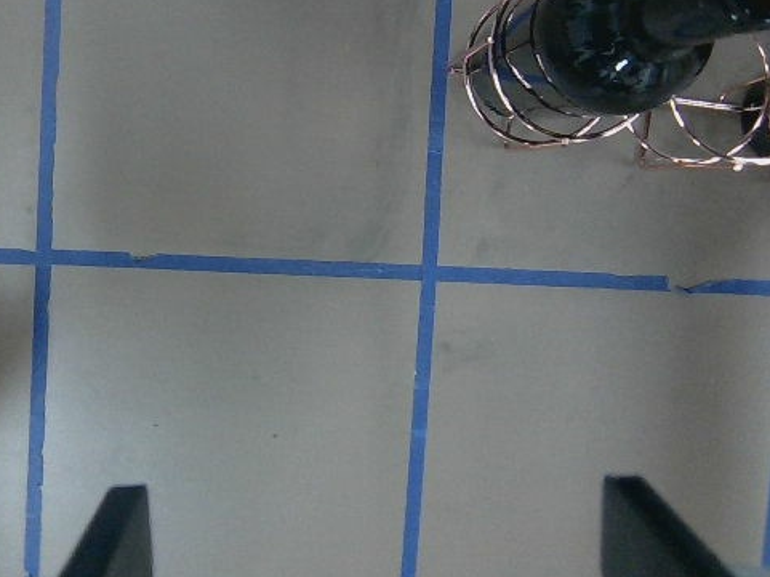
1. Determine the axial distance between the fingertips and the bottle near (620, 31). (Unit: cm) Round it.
Around 13 centimeters
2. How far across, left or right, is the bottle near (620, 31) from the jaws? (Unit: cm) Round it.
10 centimeters to the right
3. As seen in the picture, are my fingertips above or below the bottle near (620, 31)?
Below
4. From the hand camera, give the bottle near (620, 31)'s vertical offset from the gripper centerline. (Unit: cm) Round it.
12 centimeters up
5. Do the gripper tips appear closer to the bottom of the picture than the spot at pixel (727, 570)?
No
